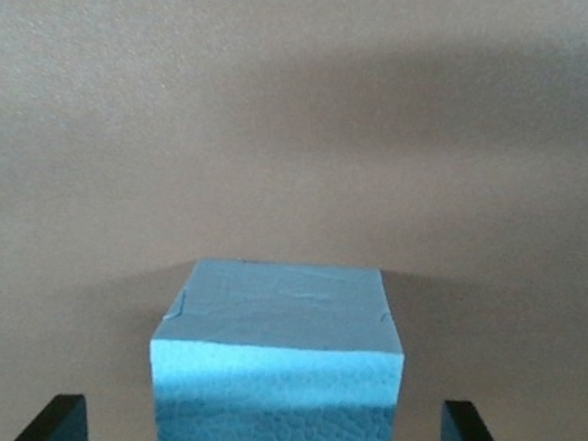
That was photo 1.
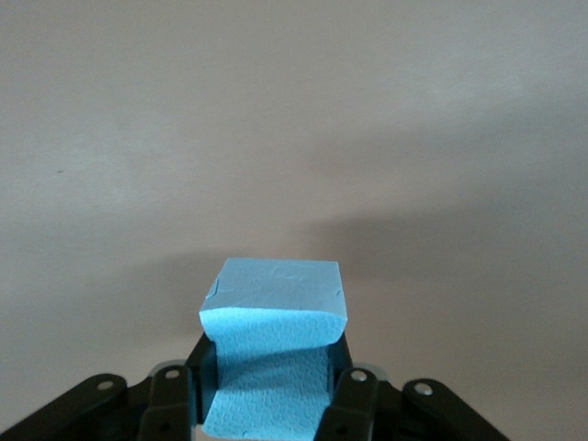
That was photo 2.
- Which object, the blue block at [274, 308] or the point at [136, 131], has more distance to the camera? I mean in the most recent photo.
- The point at [136, 131]
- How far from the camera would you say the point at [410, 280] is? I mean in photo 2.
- Approx. 323 mm
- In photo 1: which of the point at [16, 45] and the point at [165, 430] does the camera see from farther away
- The point at [16, 45]
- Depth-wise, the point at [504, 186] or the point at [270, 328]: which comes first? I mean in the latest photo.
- The point at [270, 328]
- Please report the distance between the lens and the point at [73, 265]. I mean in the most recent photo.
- Approx. 314 mm
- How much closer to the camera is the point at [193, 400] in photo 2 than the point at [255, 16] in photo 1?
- 69 mm
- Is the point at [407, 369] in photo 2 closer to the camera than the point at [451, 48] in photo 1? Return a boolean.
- False
